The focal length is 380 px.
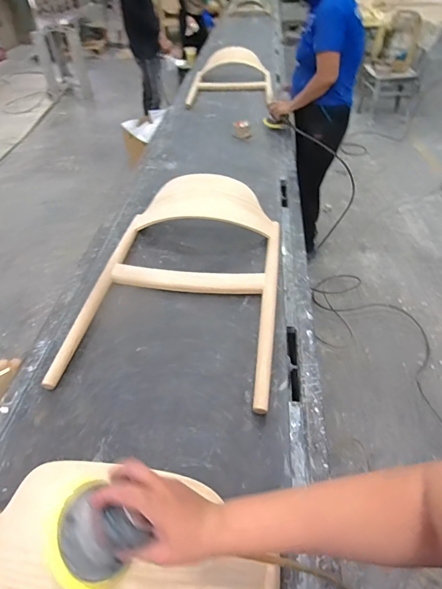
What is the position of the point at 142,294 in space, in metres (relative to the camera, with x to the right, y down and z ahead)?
(-0.216, -0.001, 1.055)

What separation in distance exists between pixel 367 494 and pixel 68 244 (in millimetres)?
2551

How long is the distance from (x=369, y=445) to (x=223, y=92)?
2251 millimetres

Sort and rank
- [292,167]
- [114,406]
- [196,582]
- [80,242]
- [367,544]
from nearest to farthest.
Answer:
[367,544]
[196,582]
[114,406]
[292,167]
[80,242]

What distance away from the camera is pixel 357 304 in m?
2.024

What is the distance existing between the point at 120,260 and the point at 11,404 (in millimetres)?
510

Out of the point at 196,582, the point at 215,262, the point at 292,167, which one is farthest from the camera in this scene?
the point at 292,167

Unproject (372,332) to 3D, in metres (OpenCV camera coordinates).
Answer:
(0.736, 0.186, 1.857)

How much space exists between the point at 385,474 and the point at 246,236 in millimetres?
940

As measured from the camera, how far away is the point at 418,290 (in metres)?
2.095

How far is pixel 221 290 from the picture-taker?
3.539ft

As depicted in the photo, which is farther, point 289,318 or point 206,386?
point 289,318

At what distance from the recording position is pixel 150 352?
93.6 cm

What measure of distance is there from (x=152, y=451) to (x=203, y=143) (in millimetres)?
1526

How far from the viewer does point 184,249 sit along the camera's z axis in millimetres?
1232

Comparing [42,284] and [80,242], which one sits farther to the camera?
[80,242]

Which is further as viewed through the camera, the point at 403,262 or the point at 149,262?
the point at 403,262

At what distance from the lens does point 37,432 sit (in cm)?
80.3

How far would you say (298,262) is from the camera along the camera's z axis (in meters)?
1.184

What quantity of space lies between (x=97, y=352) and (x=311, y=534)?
685 mm

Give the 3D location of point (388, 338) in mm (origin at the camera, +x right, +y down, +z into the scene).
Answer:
(801, 209, 1829)

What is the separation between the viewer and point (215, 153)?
1.794m

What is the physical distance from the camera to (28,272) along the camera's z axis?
2.348 metres
